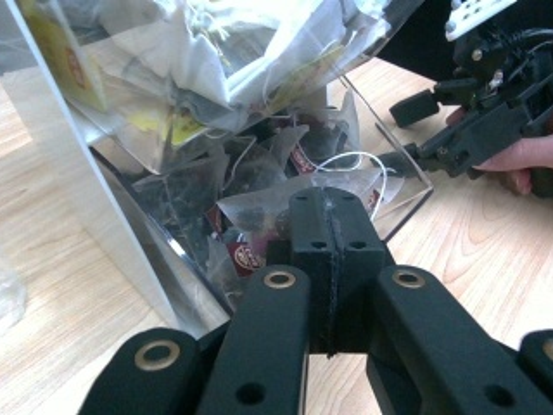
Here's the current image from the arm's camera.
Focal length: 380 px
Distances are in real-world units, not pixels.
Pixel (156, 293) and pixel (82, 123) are 0.09 m apart.
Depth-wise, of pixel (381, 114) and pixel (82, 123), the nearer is pixel (82, 123).
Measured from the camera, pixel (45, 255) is 0.25 m away.
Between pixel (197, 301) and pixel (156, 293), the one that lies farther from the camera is pixel (156, 293).
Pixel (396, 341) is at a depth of 0.07 m.
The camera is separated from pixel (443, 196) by 0.30 m.
